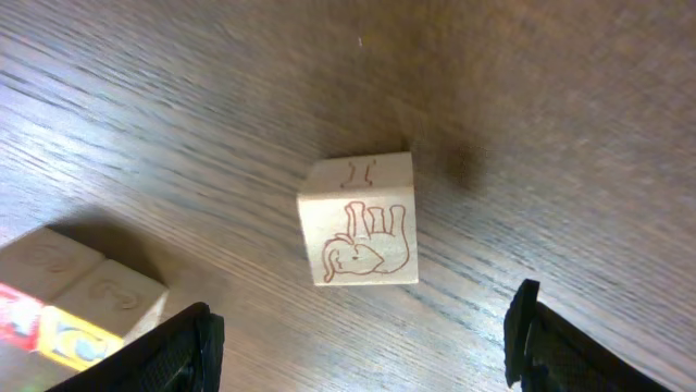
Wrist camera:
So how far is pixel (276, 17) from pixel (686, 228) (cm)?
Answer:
about 14 cm
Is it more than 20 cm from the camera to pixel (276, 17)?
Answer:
no
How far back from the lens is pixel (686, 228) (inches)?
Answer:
about 4 in
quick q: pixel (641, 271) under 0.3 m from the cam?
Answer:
yes
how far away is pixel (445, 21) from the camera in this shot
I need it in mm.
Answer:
about 97 mm
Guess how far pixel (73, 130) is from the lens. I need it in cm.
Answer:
about 13 cm
